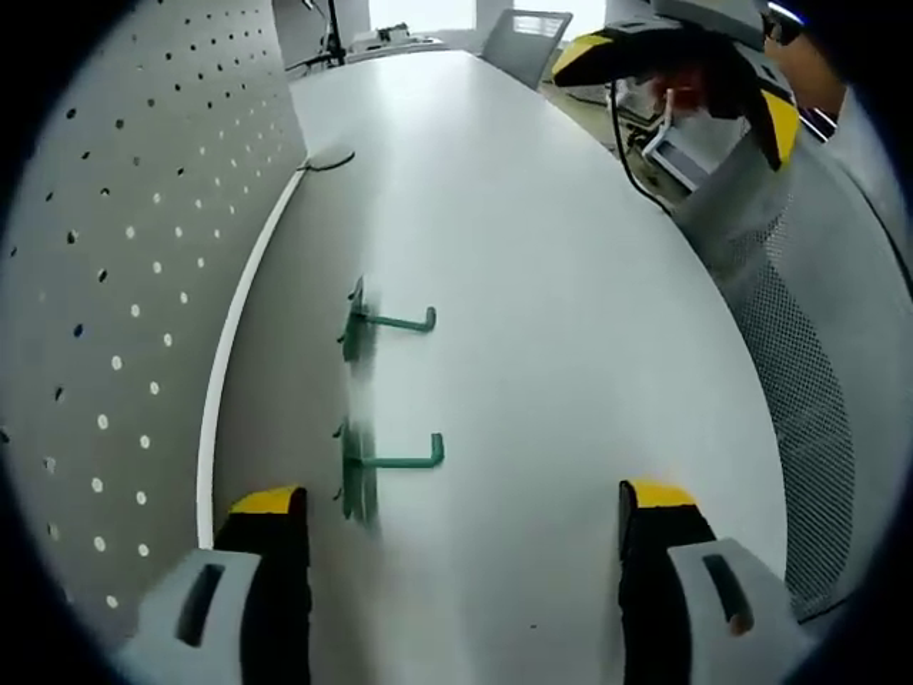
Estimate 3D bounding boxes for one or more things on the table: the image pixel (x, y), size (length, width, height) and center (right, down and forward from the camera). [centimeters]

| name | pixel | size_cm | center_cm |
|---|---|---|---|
| green pegboard hook | [358, 314] | [4.2, 4.0, 1.6] | [-3.3, -0.9, 14.8] |

